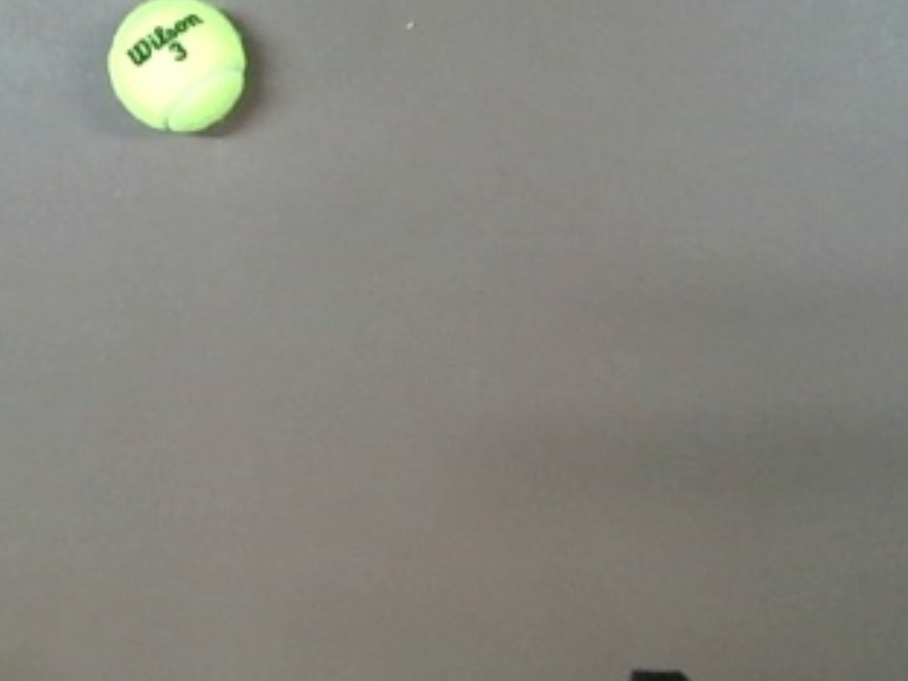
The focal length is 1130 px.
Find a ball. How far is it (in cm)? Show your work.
Location: (178, 62)
Endpoints: (109, 65), (245, 65)
Size in pixels = 245 − 109 = 136 px
Real size ≈ 6.8 cm
Depth = focal length × real size ÷ size in pixels = 1130 × 6.8 ÷ 136 = 56.5 cm
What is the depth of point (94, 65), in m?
0.611
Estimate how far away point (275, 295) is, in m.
0.628
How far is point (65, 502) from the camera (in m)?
0.645
